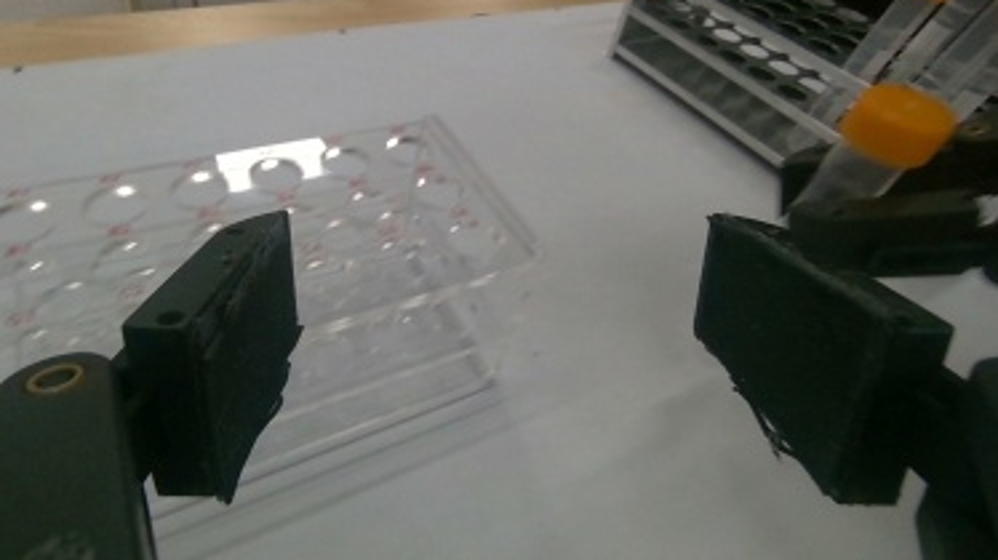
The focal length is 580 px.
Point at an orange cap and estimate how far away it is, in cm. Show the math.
Position in the image: (897, 124)
Endpoints: (856, 105), (941, 147)
Size in pixels = √((941 − 856)² + (147 − 105)²) = 95 px
True size ≈ 2.2 cm
Distance from the camera = focal length × true size ÷ size in pixels = 580 × 2.2 ÷ 95 = 13.4 cm
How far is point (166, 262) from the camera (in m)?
0.157
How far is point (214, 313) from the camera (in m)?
0.071
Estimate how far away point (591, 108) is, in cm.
38.9
